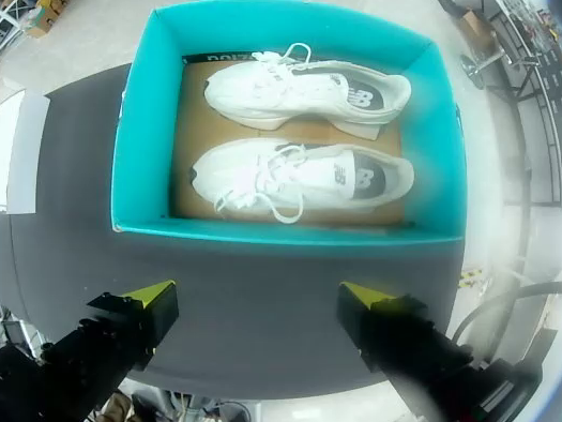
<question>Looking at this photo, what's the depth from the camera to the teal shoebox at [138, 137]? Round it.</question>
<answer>approximately 8 in</answer>
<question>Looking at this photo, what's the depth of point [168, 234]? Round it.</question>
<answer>approximately 7 in</answer>
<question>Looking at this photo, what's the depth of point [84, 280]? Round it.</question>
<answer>approximately 13 in</answer>
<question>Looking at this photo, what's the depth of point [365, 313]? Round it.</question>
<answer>approximately 3 in</answer>
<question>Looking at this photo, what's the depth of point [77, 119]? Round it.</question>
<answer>approximately 12 in</answer>
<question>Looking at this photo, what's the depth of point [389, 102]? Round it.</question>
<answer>approximately 11 in</answer>
